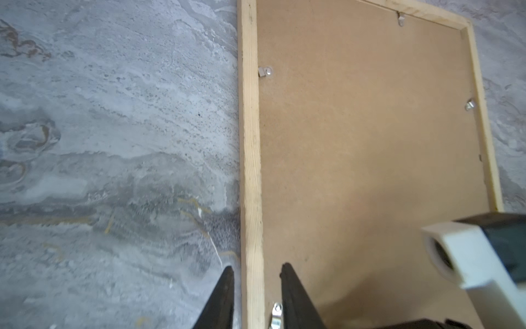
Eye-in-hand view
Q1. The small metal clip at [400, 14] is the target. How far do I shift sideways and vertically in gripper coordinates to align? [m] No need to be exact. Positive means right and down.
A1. [+0.19, -0.15]

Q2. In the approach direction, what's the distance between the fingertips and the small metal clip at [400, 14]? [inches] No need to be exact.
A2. 9

